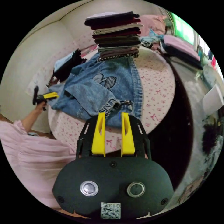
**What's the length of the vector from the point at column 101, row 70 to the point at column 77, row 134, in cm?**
~46.5 cm

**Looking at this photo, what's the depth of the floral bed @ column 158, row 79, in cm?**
~29.1 cm

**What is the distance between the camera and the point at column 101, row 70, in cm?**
~43.6 cm

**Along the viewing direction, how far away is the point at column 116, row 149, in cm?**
~24.1 cm

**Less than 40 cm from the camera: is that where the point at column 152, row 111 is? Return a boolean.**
True

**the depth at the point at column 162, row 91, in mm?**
~262 mm

